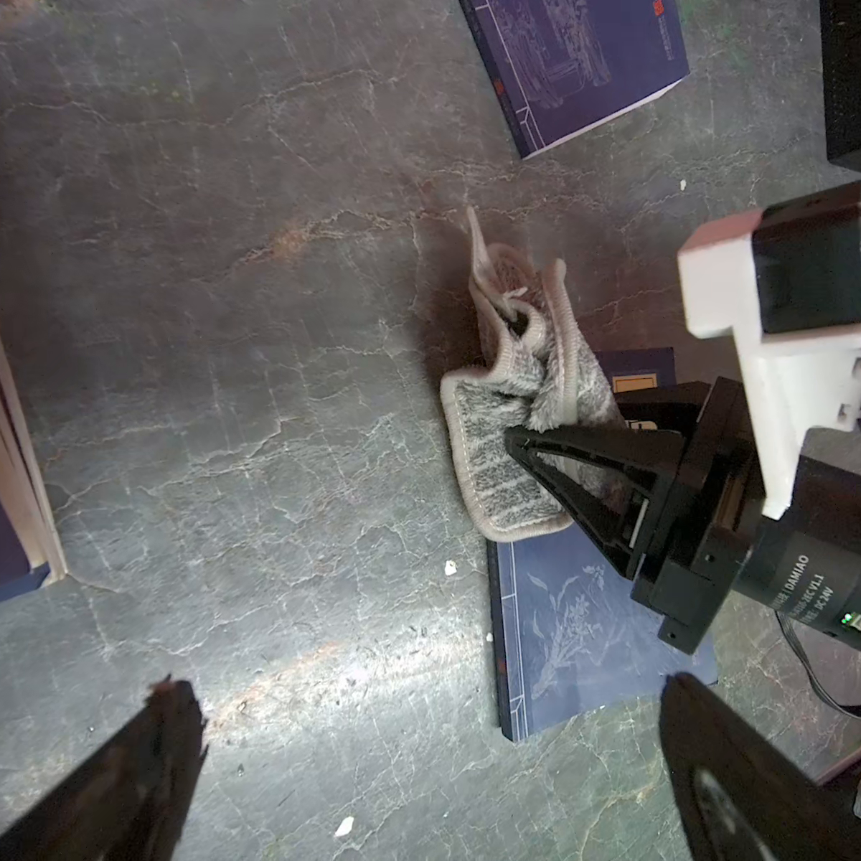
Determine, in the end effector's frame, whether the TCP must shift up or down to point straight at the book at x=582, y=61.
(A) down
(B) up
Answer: B
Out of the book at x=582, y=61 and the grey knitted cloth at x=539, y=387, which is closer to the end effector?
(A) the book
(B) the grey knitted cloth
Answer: B
